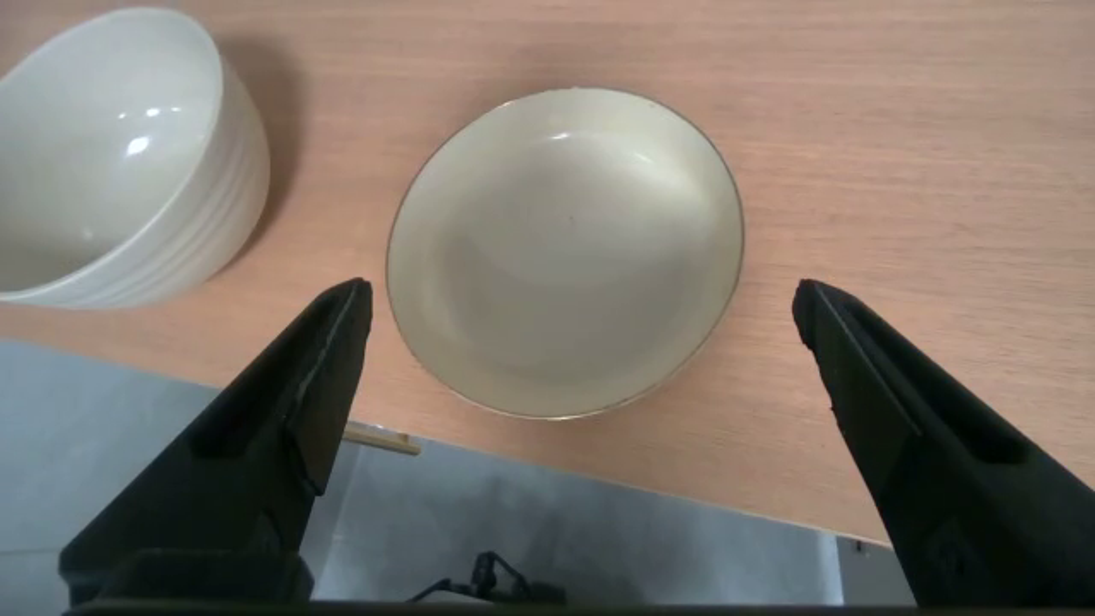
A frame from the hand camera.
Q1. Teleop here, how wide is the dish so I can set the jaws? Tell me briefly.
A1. Best guess: 14.0 cm.

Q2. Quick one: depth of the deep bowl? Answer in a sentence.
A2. The deep bowl sits about 29.6 cm away.

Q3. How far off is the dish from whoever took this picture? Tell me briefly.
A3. Roughly 23.6 cm.

